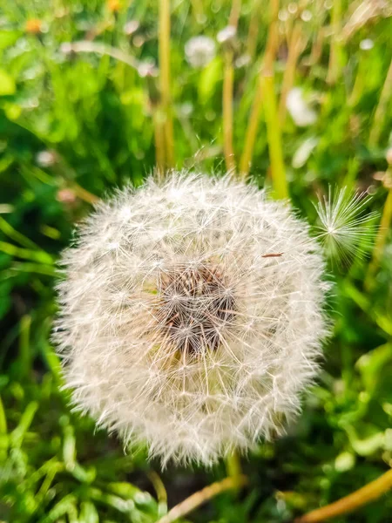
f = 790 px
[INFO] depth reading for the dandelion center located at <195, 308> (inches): 4.6
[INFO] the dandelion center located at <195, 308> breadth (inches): 0.5
